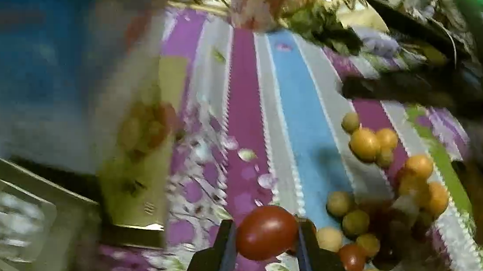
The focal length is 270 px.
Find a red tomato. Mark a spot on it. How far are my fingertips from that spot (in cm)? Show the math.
Where the fingertips would meet: pixel (269, 231), depth ~ 13.1 cm
Red tomato: pixel (266, 231), depth ~ 11.5 cm
Forward = object depth - fingertip depth = 11.5 - 13.1 = -1.6 cm
Right of the fingertips ~ -0.1 cm
Down from the fingertips ~ -0.4 cm
Straight-line distance = sqrt(forward**2 + right**2 + down**2) = sqrt((-1.6)**2 + (-0.1)**2 + (-0.4)**2) = 1.7 cm
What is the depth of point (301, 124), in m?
0.330
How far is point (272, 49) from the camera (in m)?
0.465
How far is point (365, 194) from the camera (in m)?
0.276
